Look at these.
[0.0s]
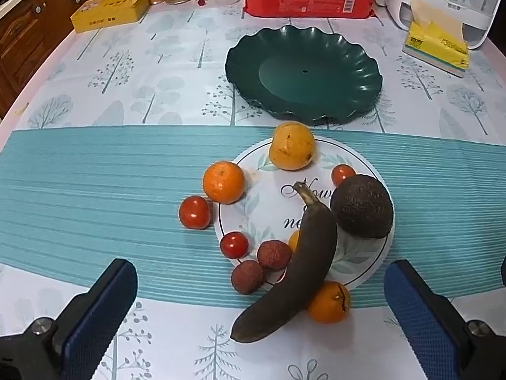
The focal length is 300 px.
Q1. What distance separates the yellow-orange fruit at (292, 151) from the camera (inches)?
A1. around 12.8 inches

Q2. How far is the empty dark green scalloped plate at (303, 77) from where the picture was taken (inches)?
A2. around 17.6 inches

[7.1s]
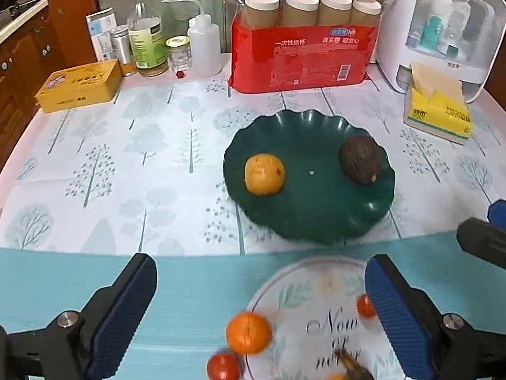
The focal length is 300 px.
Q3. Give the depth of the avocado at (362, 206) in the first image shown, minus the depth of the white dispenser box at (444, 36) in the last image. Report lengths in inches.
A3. -8.9 inches

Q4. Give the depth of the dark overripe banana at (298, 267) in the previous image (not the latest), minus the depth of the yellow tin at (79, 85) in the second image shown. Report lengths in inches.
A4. -10.9 inches

